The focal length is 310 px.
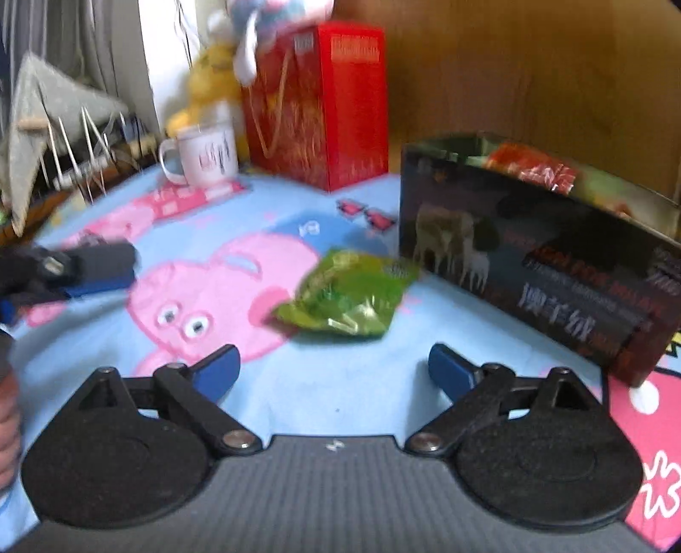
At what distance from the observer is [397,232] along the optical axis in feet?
0.837

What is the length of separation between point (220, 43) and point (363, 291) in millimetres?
446

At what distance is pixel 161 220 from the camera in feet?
1.072

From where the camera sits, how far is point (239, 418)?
5.09 inches

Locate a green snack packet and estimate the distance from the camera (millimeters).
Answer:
(347, 294), 179 millimeters

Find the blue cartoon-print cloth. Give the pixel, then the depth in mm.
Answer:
(298, 396), 138 mm

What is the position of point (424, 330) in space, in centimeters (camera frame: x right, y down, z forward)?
(4.9, 3.3, 16.4)

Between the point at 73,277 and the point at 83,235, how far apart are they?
346 mm

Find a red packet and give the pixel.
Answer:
[532,167]

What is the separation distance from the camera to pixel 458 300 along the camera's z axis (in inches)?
7.11

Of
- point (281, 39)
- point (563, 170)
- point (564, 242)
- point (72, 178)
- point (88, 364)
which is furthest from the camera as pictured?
point (72, 178)

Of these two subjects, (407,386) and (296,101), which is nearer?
(407,386)

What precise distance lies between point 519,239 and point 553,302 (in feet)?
0.124

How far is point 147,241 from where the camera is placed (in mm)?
286

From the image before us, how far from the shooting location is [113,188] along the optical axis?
57.4 cm

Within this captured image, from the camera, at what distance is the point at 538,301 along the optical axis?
0.459 feet

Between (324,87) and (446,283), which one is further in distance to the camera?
(324,87)

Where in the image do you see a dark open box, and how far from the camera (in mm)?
[541,264], 132 mm

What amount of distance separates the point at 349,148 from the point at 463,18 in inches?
8.00

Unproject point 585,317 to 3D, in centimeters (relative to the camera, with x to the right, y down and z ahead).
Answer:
(12.4, 2.4, 11.8)

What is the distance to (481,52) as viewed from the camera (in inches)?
9.61
